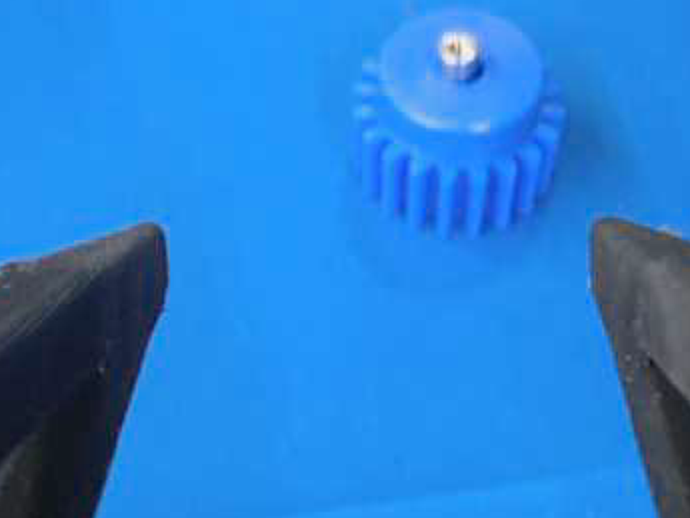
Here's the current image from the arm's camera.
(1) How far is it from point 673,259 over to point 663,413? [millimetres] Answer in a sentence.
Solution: The Euclidean distance from point 673,259 to point 663,413 measures 17 millimeters.
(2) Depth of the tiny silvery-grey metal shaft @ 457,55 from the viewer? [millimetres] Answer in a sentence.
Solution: The range from the camera to the tiny silvery-grey metal shaft @ 457,55 is 376 millimeters.
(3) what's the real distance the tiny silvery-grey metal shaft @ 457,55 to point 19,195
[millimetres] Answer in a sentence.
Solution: The tiny silvery-grey metal shaft @ 457,55 and point 19,195 sit about 142 millimeters from each other.
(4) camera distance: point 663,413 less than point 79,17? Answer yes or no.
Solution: Yes.
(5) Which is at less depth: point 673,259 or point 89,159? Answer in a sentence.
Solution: Weighing point 673,259 against point 89,159 for camera distance, the nearer is point 673,259.
